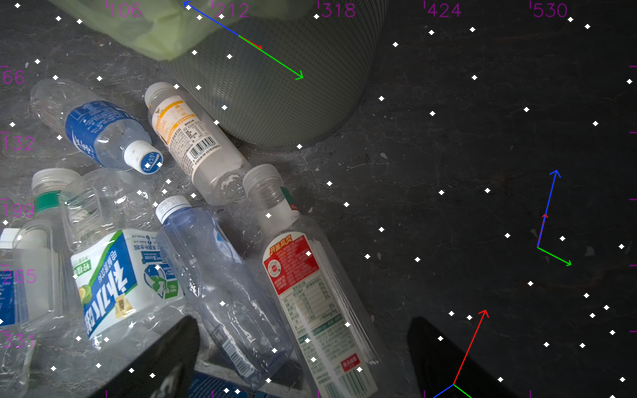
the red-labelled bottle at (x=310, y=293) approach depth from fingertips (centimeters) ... 6
